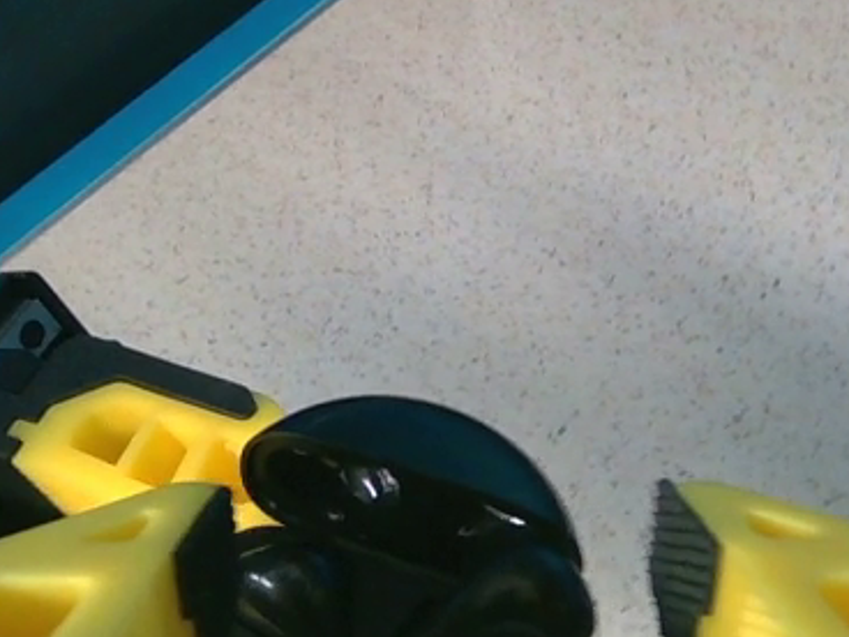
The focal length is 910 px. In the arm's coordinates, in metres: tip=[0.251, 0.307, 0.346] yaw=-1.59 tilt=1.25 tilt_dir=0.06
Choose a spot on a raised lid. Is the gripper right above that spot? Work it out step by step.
Raised lid: at (409, 478)
Spot straight below the gripper: (487, 608)
Gap right in the image: about -0.008 m
Gap up in the image: about 0.014 m
Image right, in the arm's axes = (cos(yaw), sin(yaw)) = (cos(-1.59), sin(-1.59)) = (-0.019, -1.000)
Image up, in the arm's axes = (-sin(yaw), cos(yaw)) = (1.000, -0.019)
Move = gap right * image right + gap up * image up = -0.008 * (-0.019, -1.000) + 0.014 * (1.000, -0.019) = (0.014, 0.008) m
Target = tip + move = (0.251, 0.307) + (0.014, 0.008) = (0.265, 0.315) m
Length of the move = sqrt(0.014^2 + 0.008^2) = 0.016 m
Lined up (within 0.02 m)? 0.016 < 0.02, so yes
